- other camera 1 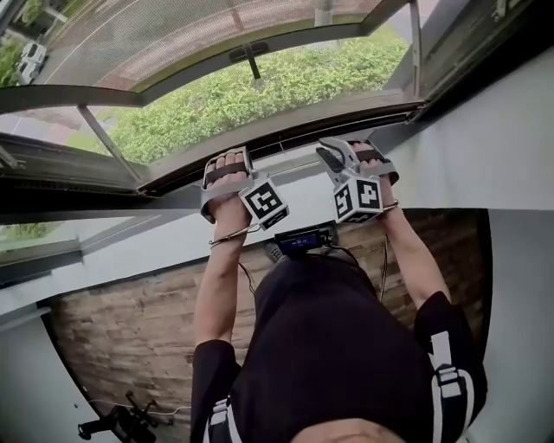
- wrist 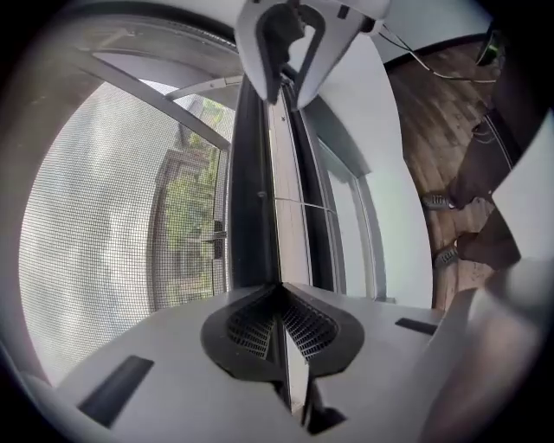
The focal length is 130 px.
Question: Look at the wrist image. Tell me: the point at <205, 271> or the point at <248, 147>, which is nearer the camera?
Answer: That would be the point at <248, 147>.

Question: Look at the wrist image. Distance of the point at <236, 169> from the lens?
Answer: 4.3 inches from the camera.

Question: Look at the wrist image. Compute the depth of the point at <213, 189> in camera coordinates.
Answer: 17.2 inches from the camera.

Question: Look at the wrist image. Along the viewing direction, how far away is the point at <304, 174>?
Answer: Roughly 7.9 inches.

